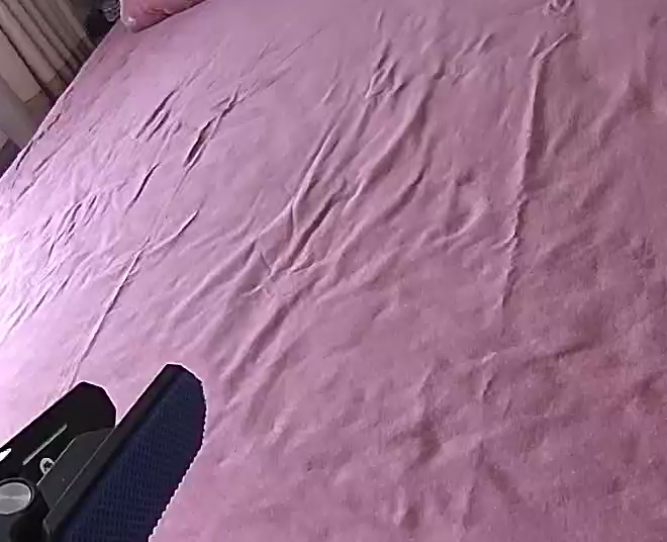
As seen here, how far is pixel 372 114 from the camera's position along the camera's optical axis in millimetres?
880

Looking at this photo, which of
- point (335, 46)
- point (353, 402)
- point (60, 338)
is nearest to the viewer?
point (353, 402)

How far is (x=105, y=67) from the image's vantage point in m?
1.829

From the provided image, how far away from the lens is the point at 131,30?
1.898m

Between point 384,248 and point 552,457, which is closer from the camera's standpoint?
point 552,457

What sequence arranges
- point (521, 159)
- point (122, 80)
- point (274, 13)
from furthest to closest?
point (122, 80) > point (274, 13) > point (521, 159)

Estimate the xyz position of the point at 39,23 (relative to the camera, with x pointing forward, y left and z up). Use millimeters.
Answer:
(2184, 1238, 939)

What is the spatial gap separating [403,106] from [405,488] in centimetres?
54.3

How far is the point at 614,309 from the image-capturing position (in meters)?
0.505

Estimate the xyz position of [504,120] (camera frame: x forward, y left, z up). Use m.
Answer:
(0.727, -0.209, 0.184)

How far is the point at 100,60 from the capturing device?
1.906 metres

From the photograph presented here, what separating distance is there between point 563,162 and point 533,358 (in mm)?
241

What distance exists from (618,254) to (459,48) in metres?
0.476

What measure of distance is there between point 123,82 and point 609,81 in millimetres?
1394

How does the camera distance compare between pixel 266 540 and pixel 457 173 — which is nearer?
pixel 266 540

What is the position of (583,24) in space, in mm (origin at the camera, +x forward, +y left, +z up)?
(763, -342, 342)

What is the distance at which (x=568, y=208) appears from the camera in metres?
0.598

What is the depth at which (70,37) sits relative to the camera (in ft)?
7.595

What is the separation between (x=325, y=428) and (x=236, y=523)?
0.443 feet

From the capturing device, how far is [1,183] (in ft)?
5.433

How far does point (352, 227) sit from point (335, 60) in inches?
17.21

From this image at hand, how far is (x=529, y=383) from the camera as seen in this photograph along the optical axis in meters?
0.509
